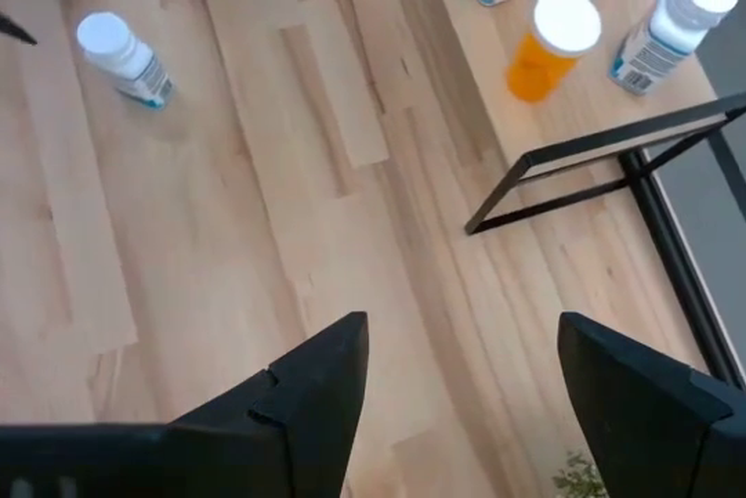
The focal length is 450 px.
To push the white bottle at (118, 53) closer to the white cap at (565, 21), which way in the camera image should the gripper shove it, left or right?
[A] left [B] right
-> B
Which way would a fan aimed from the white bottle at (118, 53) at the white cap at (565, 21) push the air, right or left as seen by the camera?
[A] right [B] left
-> A
